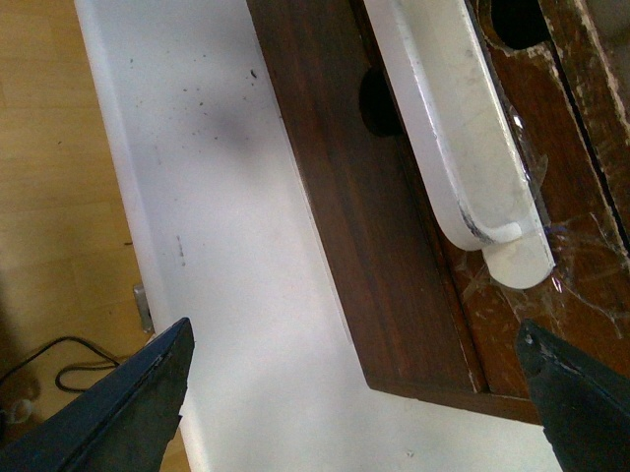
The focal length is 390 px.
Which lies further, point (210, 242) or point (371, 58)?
point (210, 242)

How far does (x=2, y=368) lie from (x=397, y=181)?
0.95 metres

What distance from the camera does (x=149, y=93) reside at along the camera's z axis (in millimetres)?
278

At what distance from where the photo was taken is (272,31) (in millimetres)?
305

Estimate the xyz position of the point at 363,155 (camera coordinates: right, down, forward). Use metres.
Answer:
(0.029, -0.051, 0.237)

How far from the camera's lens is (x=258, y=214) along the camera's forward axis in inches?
11.61

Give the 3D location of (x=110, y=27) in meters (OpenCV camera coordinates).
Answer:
(-0.146, -0.153, 0.277)

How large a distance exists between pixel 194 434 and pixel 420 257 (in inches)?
6.92

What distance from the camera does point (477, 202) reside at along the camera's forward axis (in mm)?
171

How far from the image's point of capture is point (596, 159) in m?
0.14

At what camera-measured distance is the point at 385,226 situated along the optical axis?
0.23 meters

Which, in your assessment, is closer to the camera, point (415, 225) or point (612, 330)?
point (612, 330)

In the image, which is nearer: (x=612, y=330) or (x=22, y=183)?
(x=612, y=330)

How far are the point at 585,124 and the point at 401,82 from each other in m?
0.07

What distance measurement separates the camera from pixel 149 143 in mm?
270

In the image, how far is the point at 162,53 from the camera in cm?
28.9
